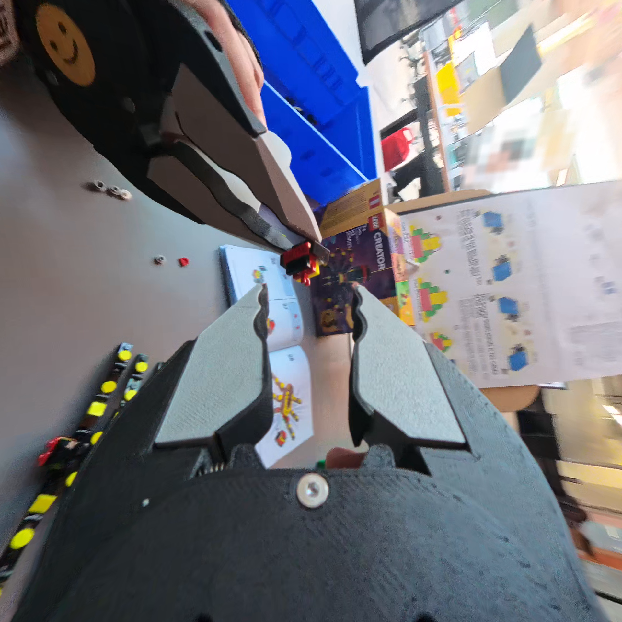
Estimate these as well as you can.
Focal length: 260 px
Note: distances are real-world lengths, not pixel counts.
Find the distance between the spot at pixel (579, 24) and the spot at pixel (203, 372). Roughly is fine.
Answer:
740 centimeters
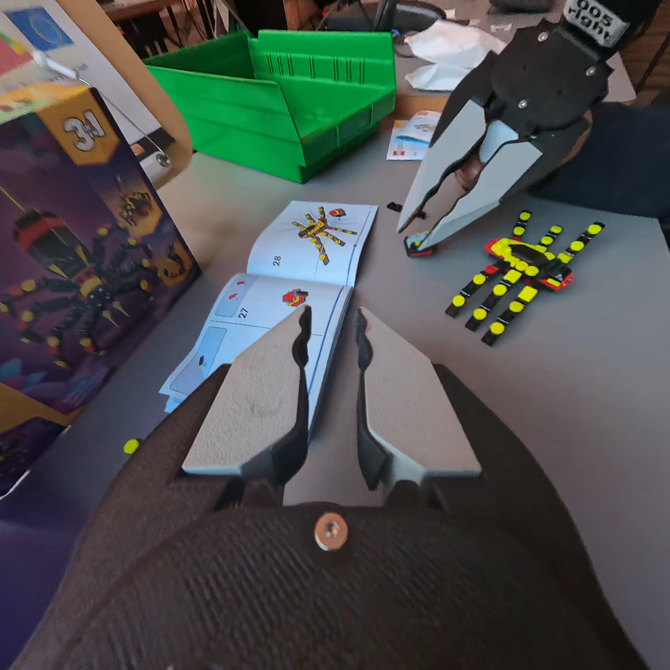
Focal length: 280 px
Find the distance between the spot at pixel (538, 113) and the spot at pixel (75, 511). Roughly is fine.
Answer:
39 centimeters
